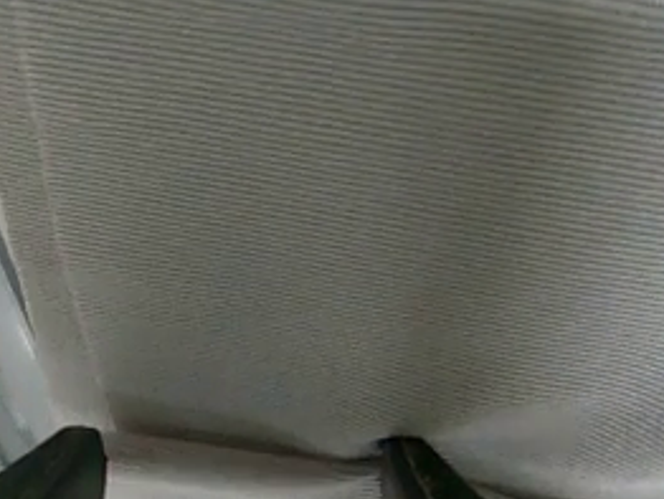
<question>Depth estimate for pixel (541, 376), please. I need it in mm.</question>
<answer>122</answer>
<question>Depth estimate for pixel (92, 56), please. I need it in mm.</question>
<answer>105</answer>
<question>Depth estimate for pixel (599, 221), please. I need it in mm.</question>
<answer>106</answer>
